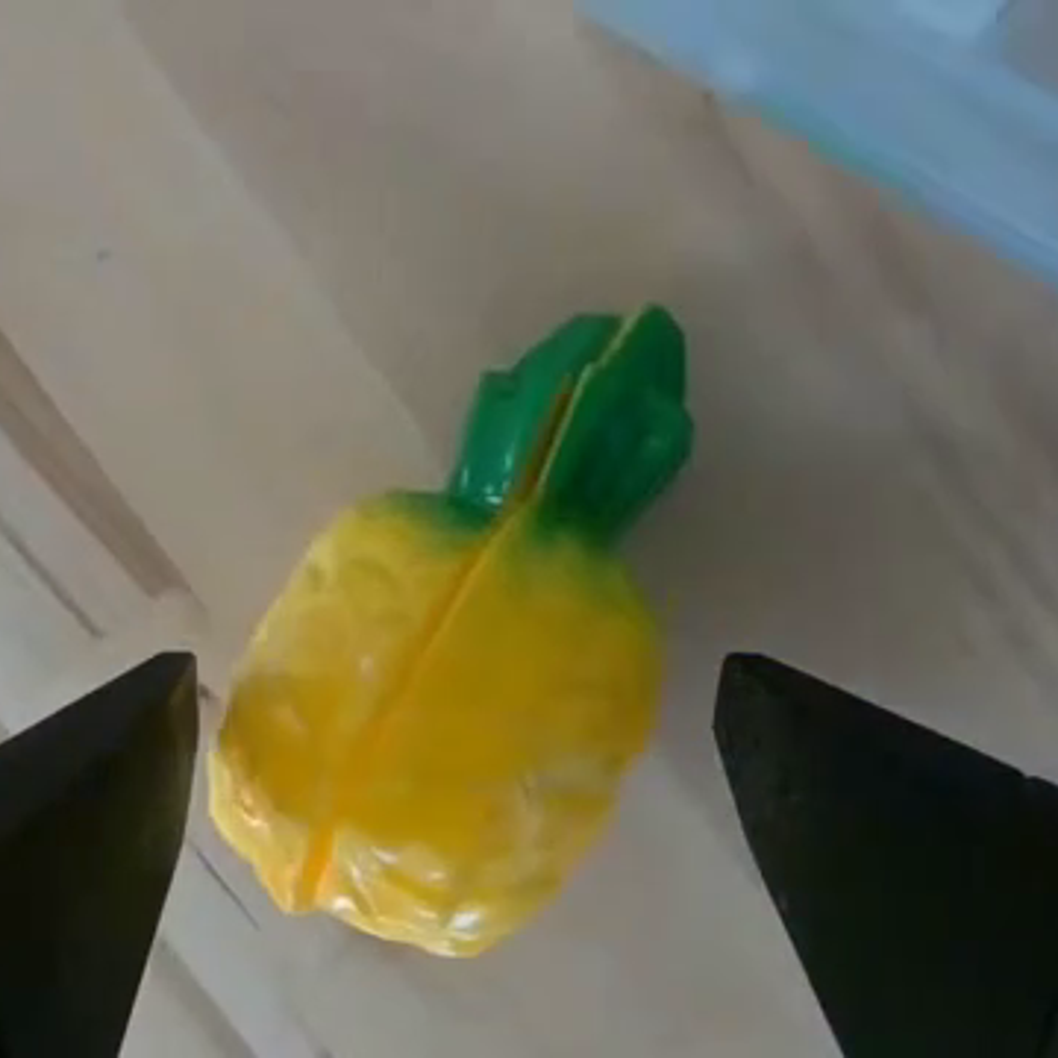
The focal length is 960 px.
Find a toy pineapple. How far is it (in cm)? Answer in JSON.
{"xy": [448, 680], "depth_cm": 9.6}
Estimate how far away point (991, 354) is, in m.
0.117
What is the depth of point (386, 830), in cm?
9.5
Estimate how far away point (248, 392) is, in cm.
13.8
